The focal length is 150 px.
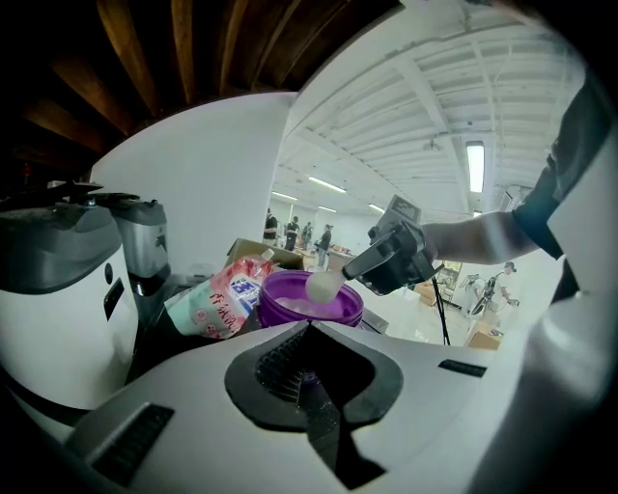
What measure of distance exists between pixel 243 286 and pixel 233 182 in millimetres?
1174

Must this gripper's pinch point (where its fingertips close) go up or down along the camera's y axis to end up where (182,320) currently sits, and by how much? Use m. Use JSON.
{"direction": "down", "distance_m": 0.080}

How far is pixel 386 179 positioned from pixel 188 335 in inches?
155.19

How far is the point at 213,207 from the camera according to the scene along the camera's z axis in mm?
1106

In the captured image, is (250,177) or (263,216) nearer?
(250,177)

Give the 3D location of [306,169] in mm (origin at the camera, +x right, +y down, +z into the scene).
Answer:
(-19, -2081, 3479)

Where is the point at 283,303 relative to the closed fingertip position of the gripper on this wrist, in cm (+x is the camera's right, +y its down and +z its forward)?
(-5.6, 5.4, 17.2)

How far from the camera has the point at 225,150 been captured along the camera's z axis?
1.021 m

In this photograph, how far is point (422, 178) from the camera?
7.777ft

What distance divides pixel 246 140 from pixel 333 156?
1.665 m

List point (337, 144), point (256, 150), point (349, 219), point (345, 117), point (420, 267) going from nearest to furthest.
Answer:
point (420, 267)
point (256, 150)
point (345, 117)
point (337, 144)
point (349, 219)

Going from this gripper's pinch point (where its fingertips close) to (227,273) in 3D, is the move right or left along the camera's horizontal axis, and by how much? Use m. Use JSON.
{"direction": "left", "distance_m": 0.181}

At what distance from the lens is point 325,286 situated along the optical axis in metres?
0.206

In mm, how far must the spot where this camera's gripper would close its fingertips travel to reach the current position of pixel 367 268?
133

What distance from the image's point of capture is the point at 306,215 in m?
5.214

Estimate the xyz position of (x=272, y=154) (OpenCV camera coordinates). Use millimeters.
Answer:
(-342, -946, 1281)

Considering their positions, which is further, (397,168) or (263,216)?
(397,168)

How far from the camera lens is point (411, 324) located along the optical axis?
95.08 inches

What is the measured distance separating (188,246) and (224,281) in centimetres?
113.7

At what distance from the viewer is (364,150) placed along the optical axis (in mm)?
2159

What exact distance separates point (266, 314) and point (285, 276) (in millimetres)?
120

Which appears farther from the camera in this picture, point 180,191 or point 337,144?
point 337,144

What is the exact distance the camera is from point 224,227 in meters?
1.202

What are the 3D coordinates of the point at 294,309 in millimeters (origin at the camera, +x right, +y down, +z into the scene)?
(-24, 115, 272)

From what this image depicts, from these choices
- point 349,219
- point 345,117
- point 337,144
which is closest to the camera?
point 345,117

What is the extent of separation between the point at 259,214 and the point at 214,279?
1.207 metres

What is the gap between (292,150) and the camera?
262.2 centimetres
